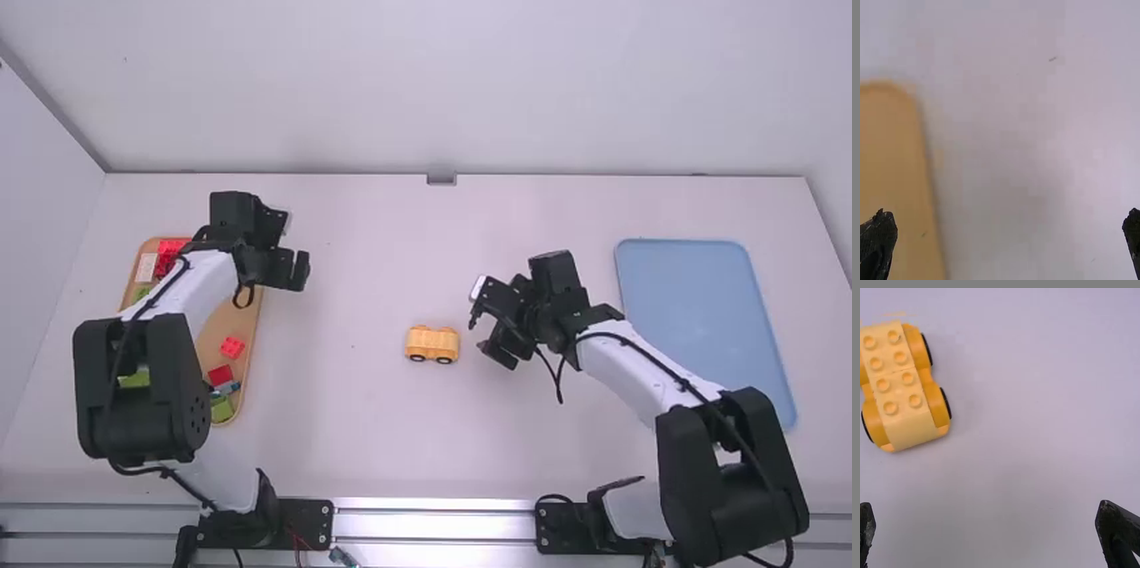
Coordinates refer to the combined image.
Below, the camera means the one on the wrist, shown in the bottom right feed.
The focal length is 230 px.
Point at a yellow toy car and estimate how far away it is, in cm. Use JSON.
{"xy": [901, 393], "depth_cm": 15.1}
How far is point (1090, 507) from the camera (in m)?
0.198
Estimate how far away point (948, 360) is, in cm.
20.2
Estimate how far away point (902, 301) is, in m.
0.206
